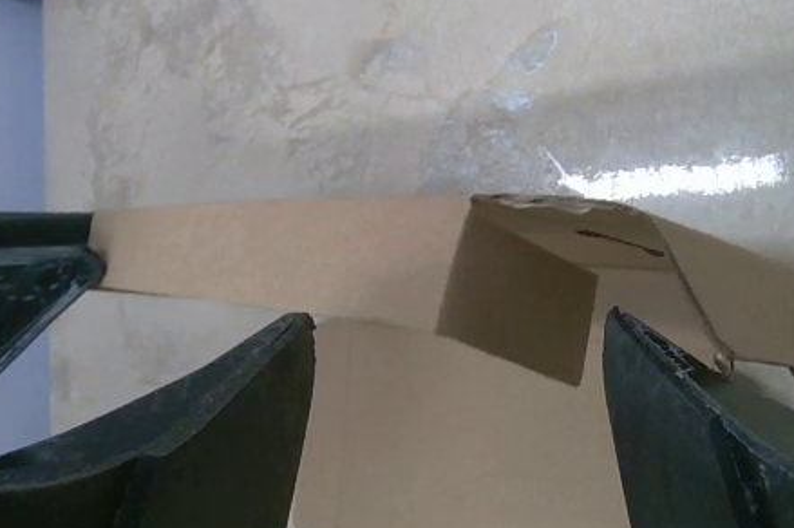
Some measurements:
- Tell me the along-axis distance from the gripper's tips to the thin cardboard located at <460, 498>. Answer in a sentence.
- The fingertips would draw even with the thin cardboard located at <460, 498> after a forward move of 3.4 centimetres.
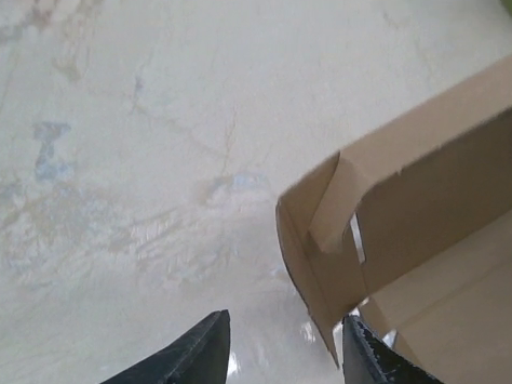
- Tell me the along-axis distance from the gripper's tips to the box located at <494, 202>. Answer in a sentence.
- The fingertips would draw even with the box located at <494, 202> after a forward move of 13.2 centimetres.
